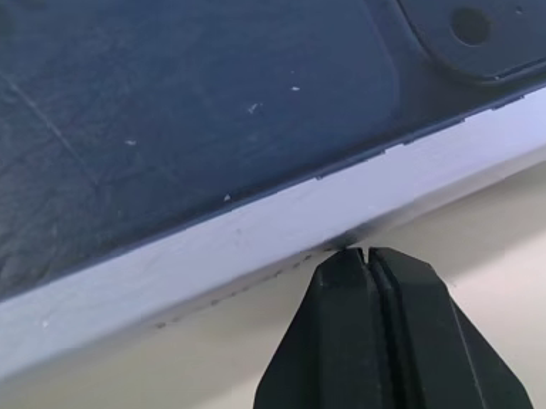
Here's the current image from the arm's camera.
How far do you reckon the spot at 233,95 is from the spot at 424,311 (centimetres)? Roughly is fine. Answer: 4 centimetres
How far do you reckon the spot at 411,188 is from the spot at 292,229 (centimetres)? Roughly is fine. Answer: 2 centimetres
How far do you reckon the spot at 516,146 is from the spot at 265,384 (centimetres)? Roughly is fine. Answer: 6 centimetres
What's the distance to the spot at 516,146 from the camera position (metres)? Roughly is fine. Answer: 0.09 metres
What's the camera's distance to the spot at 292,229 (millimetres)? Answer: 82 millimetres
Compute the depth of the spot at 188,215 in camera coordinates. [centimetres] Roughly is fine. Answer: 8 centimetres
